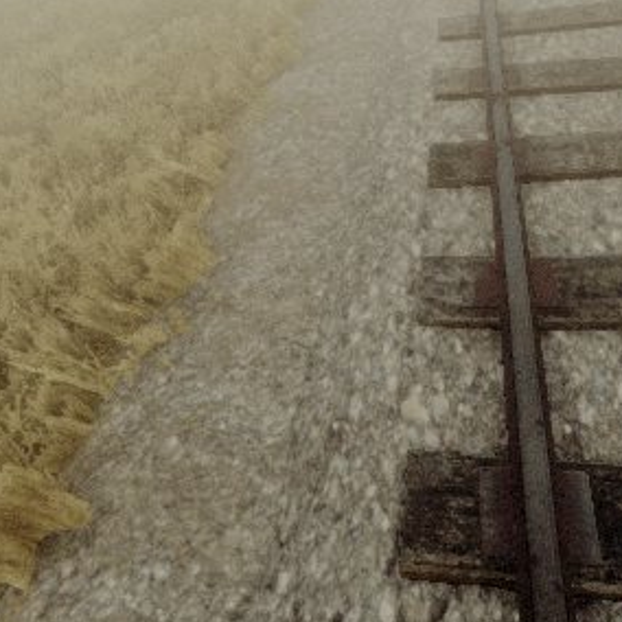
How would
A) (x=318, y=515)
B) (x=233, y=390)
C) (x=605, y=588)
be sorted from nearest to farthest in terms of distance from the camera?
1. (x=605, y=588)
2. (x=318, y=515)
3. (x=233, y=390)

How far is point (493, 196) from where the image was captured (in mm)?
4145

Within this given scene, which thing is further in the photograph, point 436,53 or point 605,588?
point 436,53

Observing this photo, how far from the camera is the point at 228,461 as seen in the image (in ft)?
11.2

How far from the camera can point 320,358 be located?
371 cm

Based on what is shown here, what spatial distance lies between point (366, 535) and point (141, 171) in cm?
396

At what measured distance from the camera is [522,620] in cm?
250

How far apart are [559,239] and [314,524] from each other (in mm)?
2019

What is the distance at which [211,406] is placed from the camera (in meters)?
3.65

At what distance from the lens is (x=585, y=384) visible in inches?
125

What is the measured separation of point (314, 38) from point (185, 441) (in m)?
5.20

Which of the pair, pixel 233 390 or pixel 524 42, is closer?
pixel 233 390

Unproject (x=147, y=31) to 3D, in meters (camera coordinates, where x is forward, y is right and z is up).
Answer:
(9.02, -2.26, 3.84)

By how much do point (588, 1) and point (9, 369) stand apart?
19.3 feet

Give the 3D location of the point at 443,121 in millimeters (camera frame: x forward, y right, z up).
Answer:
(5042, 985, 1421)

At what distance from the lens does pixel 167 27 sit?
8280 mm

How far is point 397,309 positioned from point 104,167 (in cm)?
392

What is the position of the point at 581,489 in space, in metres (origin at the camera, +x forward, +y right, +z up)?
(2.78, 0.98, -0.61)

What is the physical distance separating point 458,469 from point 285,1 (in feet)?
25.8

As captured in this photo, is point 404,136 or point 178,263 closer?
point 178,263

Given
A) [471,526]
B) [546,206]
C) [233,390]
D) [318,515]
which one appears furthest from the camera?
[546,206]

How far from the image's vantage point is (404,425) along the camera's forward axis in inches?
125

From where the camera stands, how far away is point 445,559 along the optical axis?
2.69 m
